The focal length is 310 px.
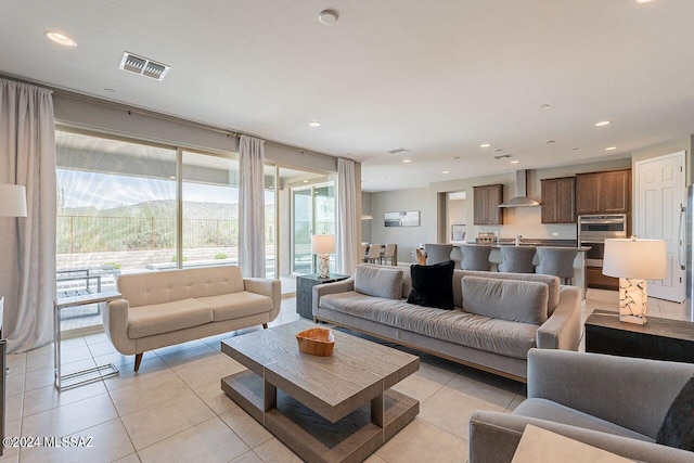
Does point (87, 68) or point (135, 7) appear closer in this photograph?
point (135, 7)

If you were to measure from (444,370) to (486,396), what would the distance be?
1.57ft

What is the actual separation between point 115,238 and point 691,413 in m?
5.19

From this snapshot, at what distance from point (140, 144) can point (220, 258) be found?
1.94 meters

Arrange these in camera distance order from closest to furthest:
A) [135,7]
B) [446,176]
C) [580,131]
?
[135,7]
[580,131]
[446,176]

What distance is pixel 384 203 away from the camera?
12.1 meters

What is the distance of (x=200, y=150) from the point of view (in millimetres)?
4738

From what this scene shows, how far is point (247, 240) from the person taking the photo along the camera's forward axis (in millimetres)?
4930

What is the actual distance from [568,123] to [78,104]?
20.6 feet

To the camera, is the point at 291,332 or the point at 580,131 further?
the point at 580,131

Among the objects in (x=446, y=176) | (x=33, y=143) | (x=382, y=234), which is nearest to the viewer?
(x=33, y=143)

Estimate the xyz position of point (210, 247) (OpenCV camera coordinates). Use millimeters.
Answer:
(-2118, 253, 4887)

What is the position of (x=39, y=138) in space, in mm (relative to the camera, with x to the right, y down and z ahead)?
(-3269, -992, 3338)

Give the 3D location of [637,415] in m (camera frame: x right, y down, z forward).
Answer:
(1.24, 0.79, 1.34)

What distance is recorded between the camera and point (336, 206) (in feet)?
21.7

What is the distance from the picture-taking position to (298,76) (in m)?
3.11

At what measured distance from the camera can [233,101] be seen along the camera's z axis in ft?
12.2

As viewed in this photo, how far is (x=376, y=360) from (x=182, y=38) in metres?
2.85

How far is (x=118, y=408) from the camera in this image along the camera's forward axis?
7.30 feet

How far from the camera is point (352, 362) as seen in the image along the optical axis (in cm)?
202

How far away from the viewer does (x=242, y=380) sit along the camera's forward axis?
7.96 feet

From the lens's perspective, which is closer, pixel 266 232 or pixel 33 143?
pixel 33 143

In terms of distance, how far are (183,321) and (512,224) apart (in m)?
8.10
